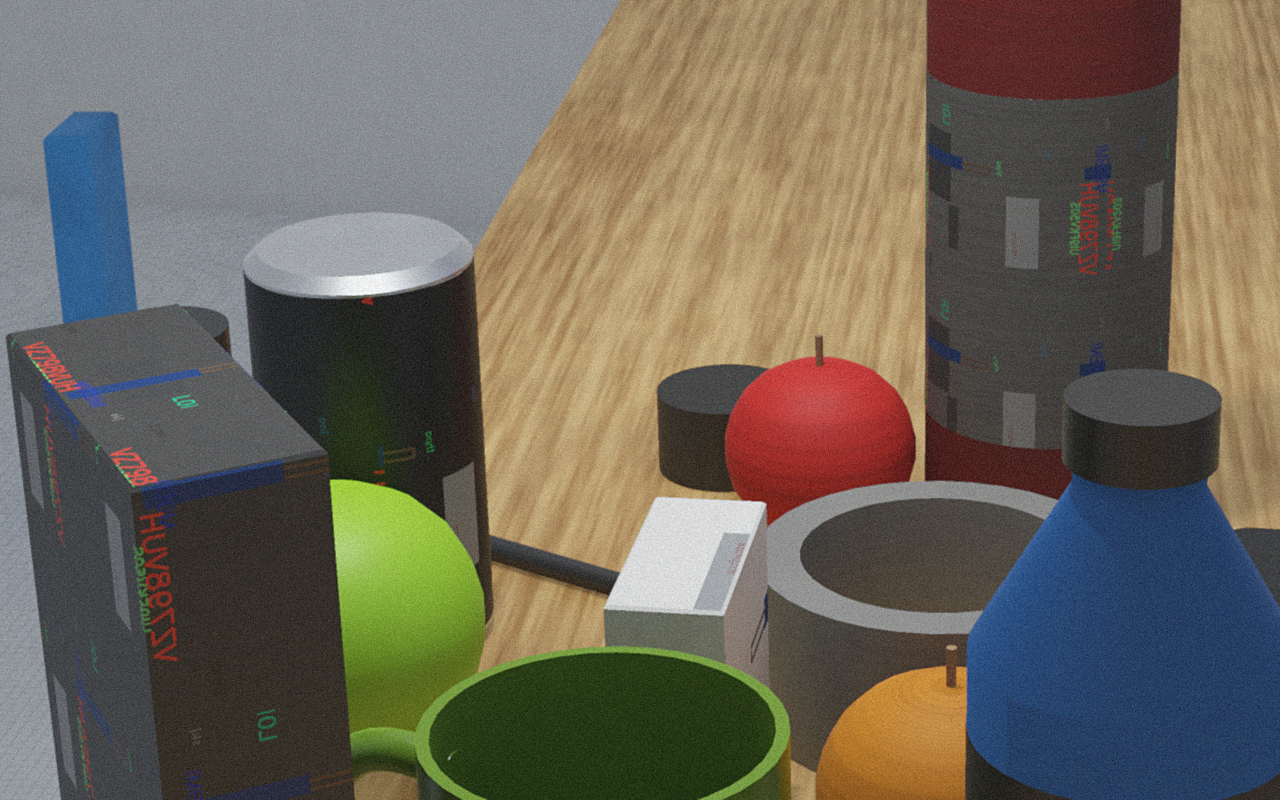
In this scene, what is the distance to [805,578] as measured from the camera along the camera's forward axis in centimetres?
78.7

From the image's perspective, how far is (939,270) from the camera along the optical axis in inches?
35.07

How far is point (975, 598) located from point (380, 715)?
0.186m

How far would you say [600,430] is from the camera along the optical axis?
3.345 ft

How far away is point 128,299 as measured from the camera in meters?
2.705

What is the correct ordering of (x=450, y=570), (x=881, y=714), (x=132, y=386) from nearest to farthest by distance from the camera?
1. (x=132, y=386)
2. (x=881, y=714)
3. (x=450, y=570)

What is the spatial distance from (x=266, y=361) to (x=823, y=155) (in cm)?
54.0

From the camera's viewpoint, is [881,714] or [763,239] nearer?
[881,714]

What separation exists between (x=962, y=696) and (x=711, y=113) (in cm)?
72.9

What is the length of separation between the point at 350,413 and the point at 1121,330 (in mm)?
236

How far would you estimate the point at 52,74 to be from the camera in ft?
11.818

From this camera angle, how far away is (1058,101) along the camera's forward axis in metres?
0.847

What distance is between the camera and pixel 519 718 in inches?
25.98

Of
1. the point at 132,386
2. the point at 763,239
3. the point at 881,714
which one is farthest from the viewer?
the point at 763,239

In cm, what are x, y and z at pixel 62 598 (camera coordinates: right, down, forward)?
(-11.5, 3.9, 57.7)

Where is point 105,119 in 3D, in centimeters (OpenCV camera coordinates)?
(-48.5, -25.5, 263.9)

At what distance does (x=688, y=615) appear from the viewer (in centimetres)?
69.2

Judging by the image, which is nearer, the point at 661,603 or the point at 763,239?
the point at 661,603

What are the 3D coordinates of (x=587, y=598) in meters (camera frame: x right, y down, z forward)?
(-0.016, 0.061, 0.892)

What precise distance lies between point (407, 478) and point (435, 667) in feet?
0.254

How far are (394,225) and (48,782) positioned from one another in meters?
1.489

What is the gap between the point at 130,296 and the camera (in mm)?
2711
